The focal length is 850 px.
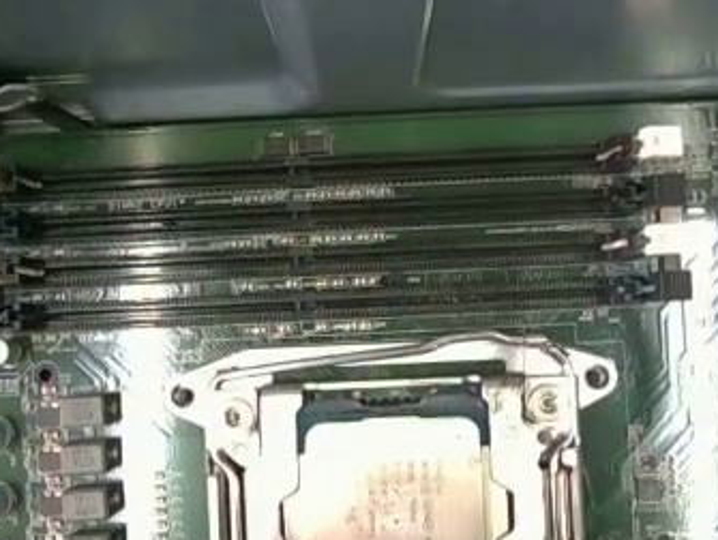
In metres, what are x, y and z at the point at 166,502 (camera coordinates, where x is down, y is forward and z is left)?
(0.054, 0.194, 0.045)

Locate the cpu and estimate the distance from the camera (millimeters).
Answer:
(391, 504), 185 millimeters

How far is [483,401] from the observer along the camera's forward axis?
0.619 ft

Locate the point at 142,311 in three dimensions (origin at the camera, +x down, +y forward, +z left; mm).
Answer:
(10, 198, 50)

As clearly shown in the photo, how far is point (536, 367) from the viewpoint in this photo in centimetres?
19.2

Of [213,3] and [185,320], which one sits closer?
[213,3]

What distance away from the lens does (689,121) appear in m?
0.20

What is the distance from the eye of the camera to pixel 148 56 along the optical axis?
6.76 inches

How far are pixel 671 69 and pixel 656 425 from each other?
0.262ft

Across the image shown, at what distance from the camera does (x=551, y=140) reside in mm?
197

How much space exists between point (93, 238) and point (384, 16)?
0.298 feet

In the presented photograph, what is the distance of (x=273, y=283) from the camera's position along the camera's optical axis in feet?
0.65

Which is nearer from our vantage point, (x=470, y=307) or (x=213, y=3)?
(x=213, y=3)

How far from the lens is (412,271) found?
0.643ft

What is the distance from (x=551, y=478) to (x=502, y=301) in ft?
0.14

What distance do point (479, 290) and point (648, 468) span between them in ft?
0.19

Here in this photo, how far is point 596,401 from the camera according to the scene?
0.19m
